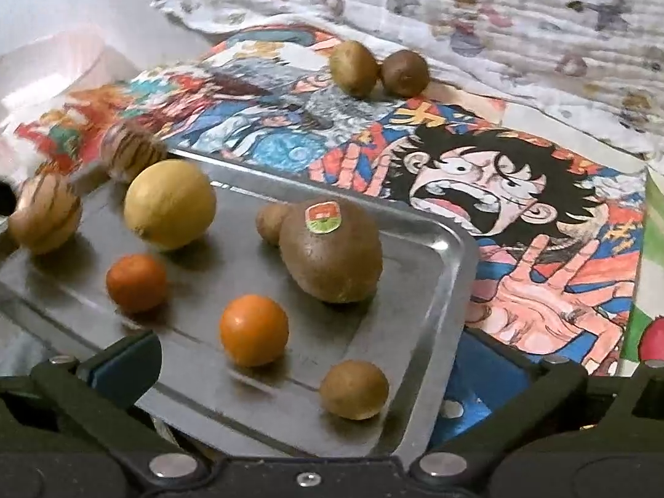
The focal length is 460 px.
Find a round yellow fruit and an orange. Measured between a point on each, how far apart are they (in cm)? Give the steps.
Round yellow fruit: pixel (168, 210), depth ≈ 26.3 cm
Orange: pixel (254, 329), depth ≈ 20.8 cm
Difference across the image ≈ 8.1 cm
Depth difference = 26.3 - 20.8 = 5.5 cm
Straight-line distance = √(difference across the image² + depth difference²) = √(8.1² + 5.5²) = 9.8 cm
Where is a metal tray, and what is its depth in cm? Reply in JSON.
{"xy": [244, 412], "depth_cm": 20.2}
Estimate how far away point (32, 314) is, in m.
0.219
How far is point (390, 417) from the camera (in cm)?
19.7
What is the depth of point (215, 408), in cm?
20.3
